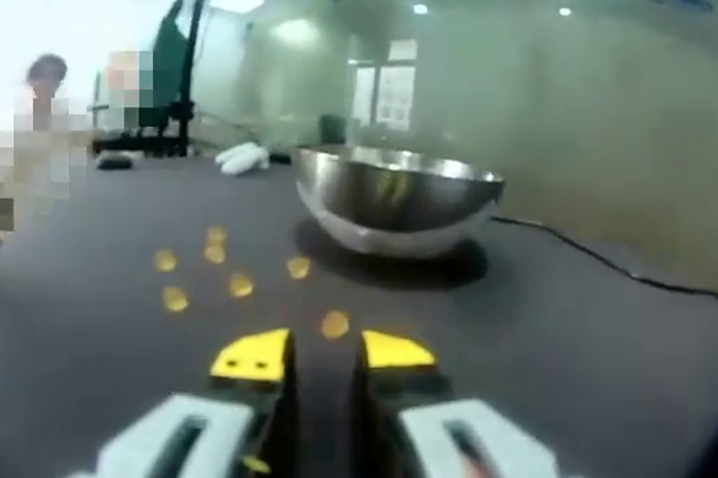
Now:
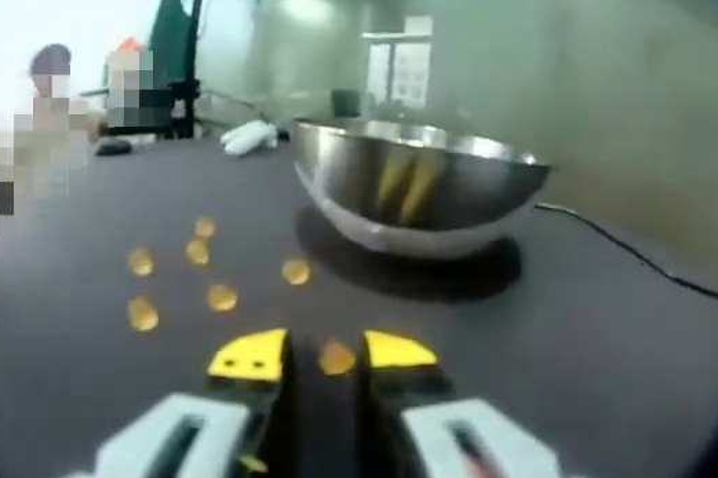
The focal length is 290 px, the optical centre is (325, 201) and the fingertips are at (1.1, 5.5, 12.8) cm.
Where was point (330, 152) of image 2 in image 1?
[326, 172]
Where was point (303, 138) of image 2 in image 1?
[305, 162]
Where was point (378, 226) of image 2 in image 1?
[365, 229]
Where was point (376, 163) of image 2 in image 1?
[363, 181]
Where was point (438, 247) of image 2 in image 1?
[414, 246]
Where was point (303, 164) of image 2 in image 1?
[304, 182]
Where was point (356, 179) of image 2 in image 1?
[347, 193]
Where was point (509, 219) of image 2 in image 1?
[469, 223]
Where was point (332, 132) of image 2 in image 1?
[328, 158]
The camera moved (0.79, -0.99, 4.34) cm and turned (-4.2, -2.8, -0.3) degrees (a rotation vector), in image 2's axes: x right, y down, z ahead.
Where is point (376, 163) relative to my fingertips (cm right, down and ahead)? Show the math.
Match in image 1: (363, 181)
Lens distortion: small
With the camera's turn undone = (363, 181) rotated by (4.2, 2.8, 0.3) degrees = (378, 159)
Disparity in y = 159 - 163 = -4 px, too small to triangulate
Depth ≈ 13.5 cm
Right of the camera = (x - centre x) * depth / focal length = (376 - 325) * 13.5 / 290 = 2.4 cm
Down from the camera = (y - centre y) * depth / focal length = (163 - 201) * 13.5 / 290 = -1.8 cm
Offset = (right, down, depth) - fingertips = (2.4, -1.8, 13.5) - (1.1, 5.5, 12.8) = (1.3, -7.3, 0.7) cm
Would closing now pinch that exact spot? no
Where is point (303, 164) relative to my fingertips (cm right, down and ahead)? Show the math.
Match in image 1: (304, 182)
Lens distortion: small
With the camera's turn undone = (304, 182) rotated by (4.2, 2.8, 0.3) degrees = (318, 161)
Disparity in x = 318 - 303 = 15 px
Pixels from centre = 318 - 325 = -7 px
Depth = (focal length * move right - pixels from centre * move ahead) / disparity = (290 * 0.79 - (-7) * 4.34) / 15 = (229.1 - (-30.38)) / 15 = 259.48 / 15 = 17.3 cm
Right of the camera = (x - centre x) * depth / focal length = (303 - 325) * 17.3 / 290 = -1.3 cm
Down from the camera = (y - centre y) * depth / focal length = (164 - 201) * 17.3 / 290 = -2.2 cm
Offset = (right, down, depth) - fingertips = (-1.3, -2.2, 17.3) - (1.1, 5.5, 12.8) = (-2.4, -7.7, 4.5) cm
Would closing now pinch that exact spot? no
